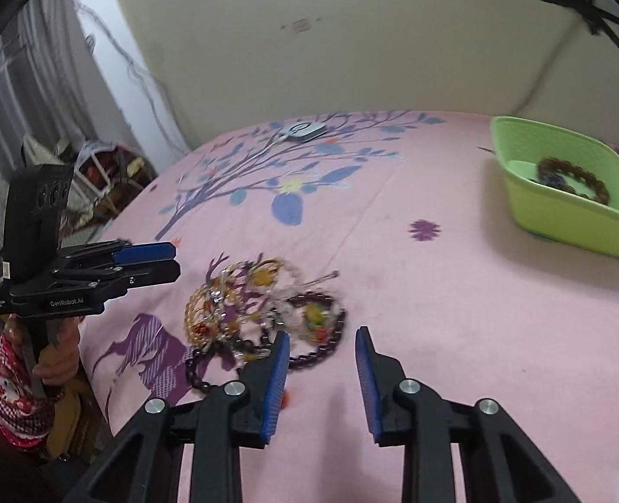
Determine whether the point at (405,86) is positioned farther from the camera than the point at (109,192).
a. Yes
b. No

b

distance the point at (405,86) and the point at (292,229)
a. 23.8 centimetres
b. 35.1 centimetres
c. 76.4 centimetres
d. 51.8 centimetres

b

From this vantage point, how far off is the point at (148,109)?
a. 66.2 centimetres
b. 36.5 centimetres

a

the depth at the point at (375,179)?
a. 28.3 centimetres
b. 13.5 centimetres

a

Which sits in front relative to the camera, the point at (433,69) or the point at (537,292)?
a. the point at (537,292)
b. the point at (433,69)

a

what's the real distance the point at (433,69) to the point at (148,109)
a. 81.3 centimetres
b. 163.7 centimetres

a

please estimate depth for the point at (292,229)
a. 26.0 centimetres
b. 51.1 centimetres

a

